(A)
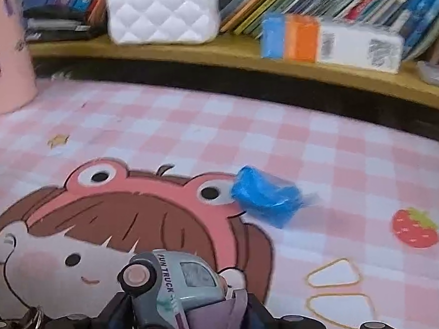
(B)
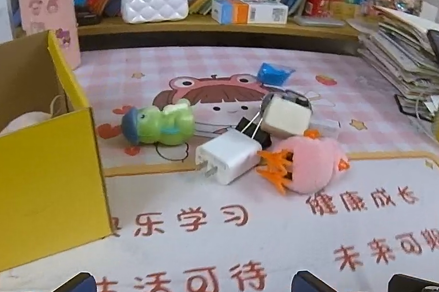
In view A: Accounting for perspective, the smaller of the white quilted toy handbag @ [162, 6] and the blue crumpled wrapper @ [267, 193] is the blue crumpled wrapper.
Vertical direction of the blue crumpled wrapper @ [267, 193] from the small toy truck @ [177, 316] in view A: up
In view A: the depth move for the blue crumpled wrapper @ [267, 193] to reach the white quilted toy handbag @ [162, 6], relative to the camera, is farther
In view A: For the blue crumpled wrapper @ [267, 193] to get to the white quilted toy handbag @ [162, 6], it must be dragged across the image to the left.
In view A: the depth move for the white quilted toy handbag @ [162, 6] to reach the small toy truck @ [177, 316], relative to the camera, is closer
